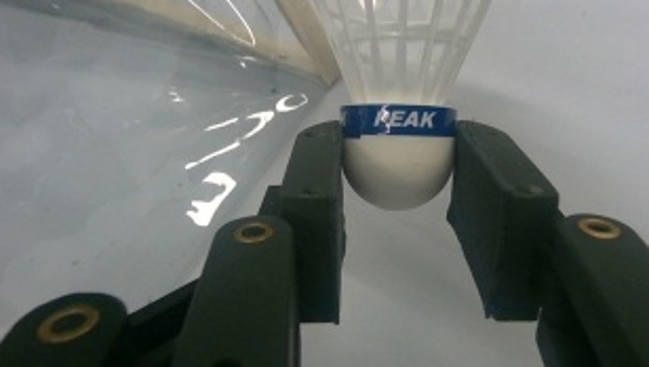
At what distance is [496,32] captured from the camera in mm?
169

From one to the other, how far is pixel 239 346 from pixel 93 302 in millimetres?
24

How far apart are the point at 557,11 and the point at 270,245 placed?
0.16 meters

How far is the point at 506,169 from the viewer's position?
0.268 feet

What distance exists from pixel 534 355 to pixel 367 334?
4.5 centimetres

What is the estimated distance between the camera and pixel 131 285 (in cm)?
14.8

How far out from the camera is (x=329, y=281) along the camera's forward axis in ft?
0.26

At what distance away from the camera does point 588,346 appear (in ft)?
0.20

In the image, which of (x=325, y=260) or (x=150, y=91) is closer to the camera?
(x=325, y=260)

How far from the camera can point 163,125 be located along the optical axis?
17.5 cm

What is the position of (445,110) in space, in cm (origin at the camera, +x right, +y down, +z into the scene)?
(2.8, -1.7, 10.2)

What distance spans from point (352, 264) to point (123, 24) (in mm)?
148

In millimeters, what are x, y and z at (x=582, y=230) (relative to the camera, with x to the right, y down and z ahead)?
(42, 8, 70)

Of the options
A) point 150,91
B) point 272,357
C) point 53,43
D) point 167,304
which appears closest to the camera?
point 272,357

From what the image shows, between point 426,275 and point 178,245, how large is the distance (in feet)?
0.26

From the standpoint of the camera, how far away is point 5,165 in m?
0.18

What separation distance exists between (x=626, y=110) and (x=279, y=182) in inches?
4.69

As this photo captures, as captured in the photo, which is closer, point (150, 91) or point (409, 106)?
point (409, 106)

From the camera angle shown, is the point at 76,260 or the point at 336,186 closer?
the point at 336,186

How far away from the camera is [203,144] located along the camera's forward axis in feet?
0.55

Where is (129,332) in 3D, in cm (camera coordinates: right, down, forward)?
(-2.6, 2.0, 6.4)

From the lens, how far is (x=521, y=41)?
0.17m

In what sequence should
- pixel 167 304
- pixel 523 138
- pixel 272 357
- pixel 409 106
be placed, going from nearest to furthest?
pixel 272 357, pixel 167 304, pixel 409 106, pixel 523 138
